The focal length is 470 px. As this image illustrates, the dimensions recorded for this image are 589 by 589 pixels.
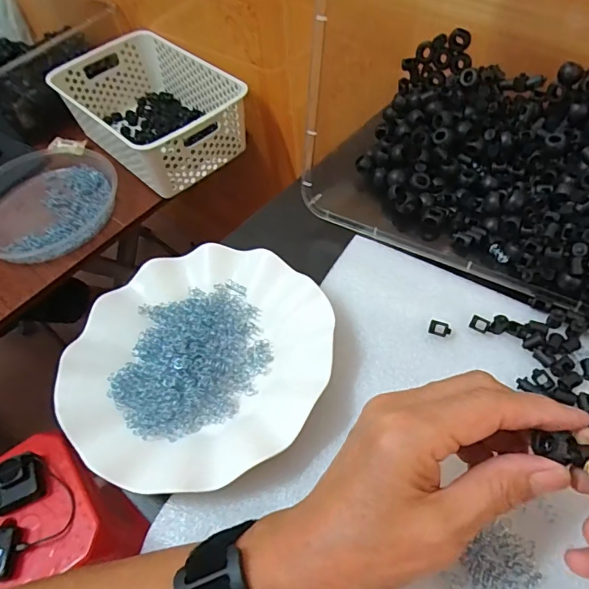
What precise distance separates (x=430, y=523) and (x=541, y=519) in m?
0.113

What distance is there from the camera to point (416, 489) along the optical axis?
19.2 centimetres

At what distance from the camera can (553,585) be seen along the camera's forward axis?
24.7 centimetres

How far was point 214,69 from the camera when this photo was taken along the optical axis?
77.6 centimetres

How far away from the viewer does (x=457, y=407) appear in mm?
198

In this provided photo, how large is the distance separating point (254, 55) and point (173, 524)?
0.643 m

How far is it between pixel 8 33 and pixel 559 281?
1.393m

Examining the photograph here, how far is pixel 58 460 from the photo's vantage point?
2.626 ft

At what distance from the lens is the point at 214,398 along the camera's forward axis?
0.314m

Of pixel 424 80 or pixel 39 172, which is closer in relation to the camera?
pixel 424 80

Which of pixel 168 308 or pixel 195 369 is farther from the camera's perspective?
pixel 168 308

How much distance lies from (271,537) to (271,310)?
0.544 feet

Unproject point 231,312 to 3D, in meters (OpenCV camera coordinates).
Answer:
(-0.047, 0.013, 0.354)

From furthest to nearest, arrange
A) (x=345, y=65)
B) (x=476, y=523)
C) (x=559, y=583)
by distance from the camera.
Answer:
(x=345, y=65) > (x=559, y=583) > (x=476, y=523)

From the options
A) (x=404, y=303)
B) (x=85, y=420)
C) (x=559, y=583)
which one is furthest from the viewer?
(x=404, y=303)

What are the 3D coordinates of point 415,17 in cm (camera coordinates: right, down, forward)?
(13.1, -30.0, 51.2)

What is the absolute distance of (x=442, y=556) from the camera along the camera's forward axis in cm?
18.9

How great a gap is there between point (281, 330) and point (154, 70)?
75.5 cm

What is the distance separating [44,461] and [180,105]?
26.38 inches

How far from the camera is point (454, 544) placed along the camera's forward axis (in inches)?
7.48

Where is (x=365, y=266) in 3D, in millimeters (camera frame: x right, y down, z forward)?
(56, -22, 374)

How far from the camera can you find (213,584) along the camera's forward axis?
21.0 centimetres

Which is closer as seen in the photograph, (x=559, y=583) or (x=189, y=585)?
(x=189, y=585)
